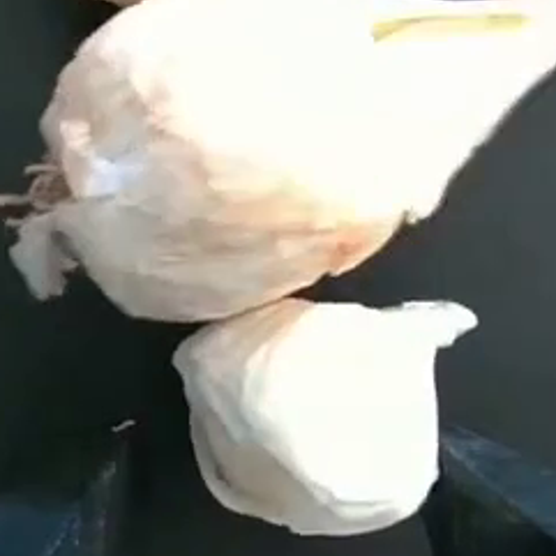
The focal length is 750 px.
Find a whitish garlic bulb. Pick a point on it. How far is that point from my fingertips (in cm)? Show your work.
Where the fingertips would meet: at (299, 472), depth ≈ 10.9 cm
Whitish garlic bulb: at (310, 374), depth ≈ 8.4 cm
Ahead = object depth - fingertip depth = 8.4 - 10.9 = -2.5 cm
Right of the fingertips ≈ -0.1 cm
Down from the fingertips ≈ -1.5 cm
Total distance = √(ahead² + right² + down²) = √((-2.5)² + (-0.1)² + (-1.5)²) = 2.9 cm
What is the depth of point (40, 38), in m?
0.116
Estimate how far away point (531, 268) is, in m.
0.127
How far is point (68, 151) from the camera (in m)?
0.079
